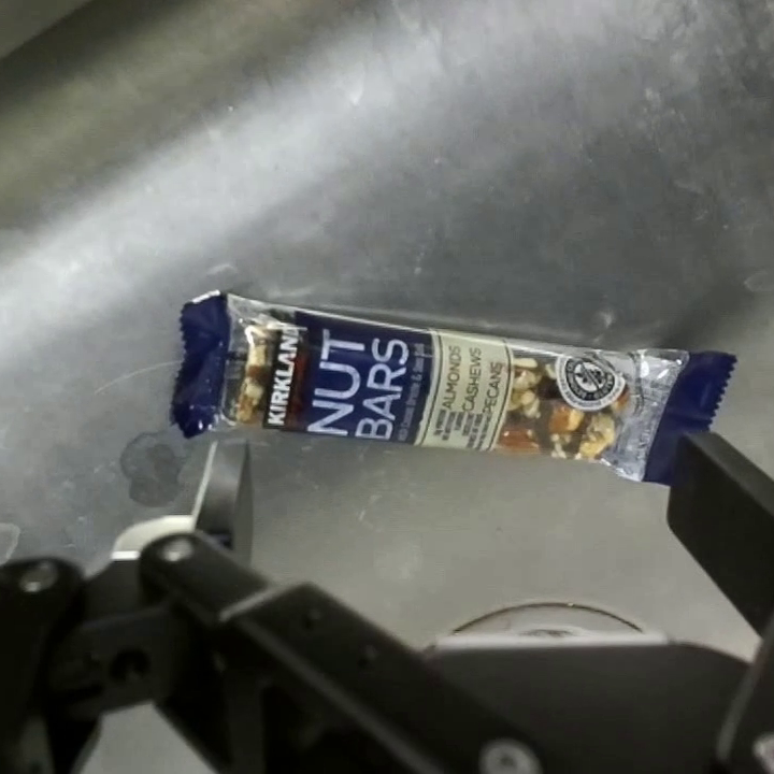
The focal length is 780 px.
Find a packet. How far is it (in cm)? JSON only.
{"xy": [299, 369], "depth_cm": 21.8}
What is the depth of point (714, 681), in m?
0.089
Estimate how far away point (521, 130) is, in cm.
22.1
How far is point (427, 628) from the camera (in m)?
0.271
